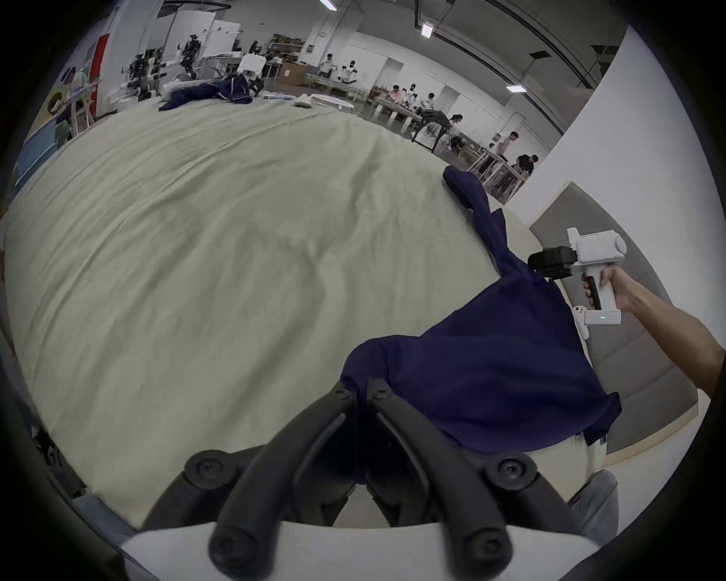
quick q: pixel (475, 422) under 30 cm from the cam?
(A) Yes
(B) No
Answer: (A)
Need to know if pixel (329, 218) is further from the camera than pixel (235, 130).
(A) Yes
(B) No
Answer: (B)
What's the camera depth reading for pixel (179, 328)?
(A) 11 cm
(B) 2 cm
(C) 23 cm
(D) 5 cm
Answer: (A)
